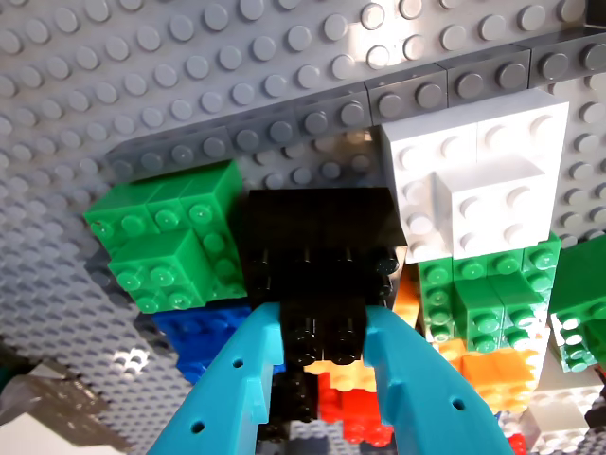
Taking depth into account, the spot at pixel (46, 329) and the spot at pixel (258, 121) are 123 millimetres apart.
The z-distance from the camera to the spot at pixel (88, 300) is 115 millimetres.
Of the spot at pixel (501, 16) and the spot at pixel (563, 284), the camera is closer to the spot at pixel (501, 16).
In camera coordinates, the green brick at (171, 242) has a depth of 68 millimetres.
